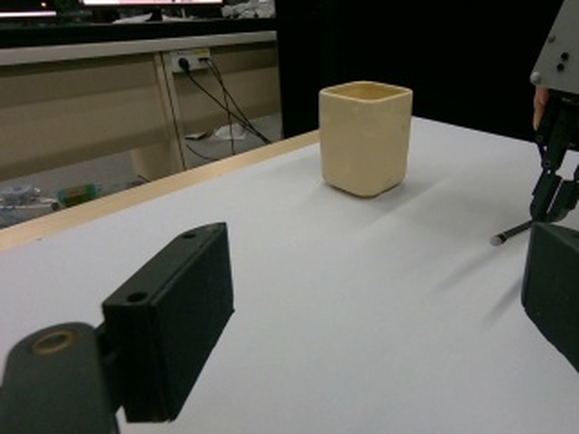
Would you say the cream square cup @ x=364, y=107 is wider than 50 mm? Yes or no?

Yes.

How far away from the viewer does the cream square cup @ x=364, y=107 sit? (in millimeters)

398

